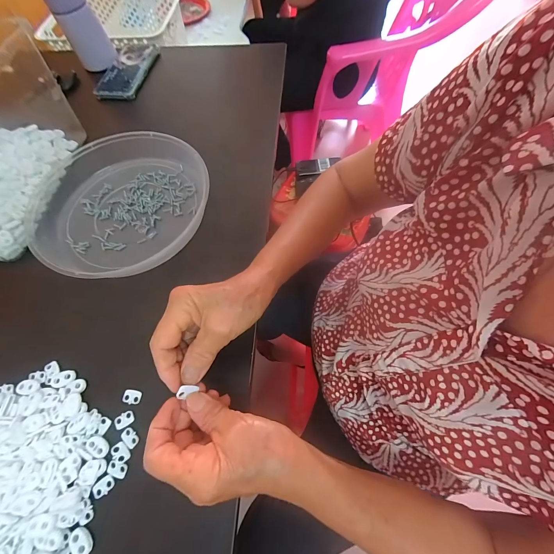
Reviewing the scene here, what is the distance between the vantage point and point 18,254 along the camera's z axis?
1.189ft

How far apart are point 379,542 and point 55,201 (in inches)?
21.83

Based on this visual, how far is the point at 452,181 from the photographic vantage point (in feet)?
0.631

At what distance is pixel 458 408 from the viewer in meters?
0.197

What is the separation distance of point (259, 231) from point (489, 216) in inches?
10.72

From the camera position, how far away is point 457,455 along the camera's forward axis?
0.205 m

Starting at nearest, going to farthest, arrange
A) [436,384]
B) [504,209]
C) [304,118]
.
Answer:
[504,209] → [436,384] → [304,118]

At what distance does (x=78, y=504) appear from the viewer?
0.241 meters

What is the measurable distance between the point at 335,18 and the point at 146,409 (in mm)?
1160

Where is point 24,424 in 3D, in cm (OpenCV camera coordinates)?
(-24.7, 14.5, 26.2)

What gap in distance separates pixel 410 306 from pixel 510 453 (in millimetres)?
112

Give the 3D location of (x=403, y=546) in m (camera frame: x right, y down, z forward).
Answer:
(0.096, 0.205, 0.204)

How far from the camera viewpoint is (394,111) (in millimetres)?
1045

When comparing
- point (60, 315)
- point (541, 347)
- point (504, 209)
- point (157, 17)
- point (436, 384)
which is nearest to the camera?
point (541, 347)

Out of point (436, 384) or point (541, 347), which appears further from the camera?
point (436, 384)

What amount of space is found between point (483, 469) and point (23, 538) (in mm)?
372

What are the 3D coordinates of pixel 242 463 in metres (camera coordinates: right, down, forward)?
(-0.024, 0.127, 0.183)

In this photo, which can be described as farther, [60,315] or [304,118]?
[304,118]

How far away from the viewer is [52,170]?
0.401 metres

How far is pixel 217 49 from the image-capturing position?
0.560 metres

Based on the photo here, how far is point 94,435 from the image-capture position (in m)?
0.265

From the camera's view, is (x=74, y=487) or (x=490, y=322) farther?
(x=74, y=487)

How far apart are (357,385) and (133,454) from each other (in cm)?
25.0
